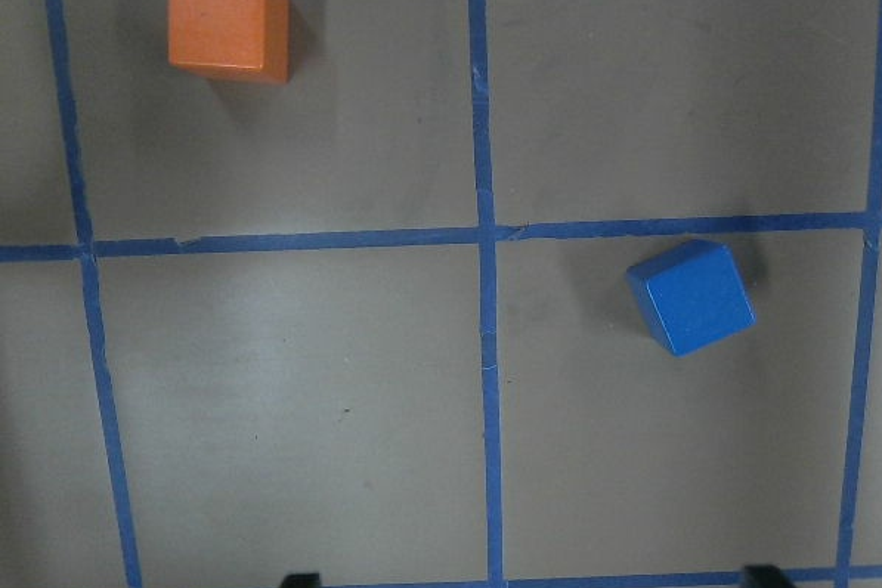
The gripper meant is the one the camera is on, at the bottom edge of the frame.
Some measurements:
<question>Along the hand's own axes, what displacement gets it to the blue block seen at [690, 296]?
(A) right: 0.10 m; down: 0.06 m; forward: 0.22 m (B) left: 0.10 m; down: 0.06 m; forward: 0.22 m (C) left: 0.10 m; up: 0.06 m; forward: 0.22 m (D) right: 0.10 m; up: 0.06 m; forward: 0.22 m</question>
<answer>(D) right: 0.10 m; up: 0.06 m; forward: 0.22 m</answer>
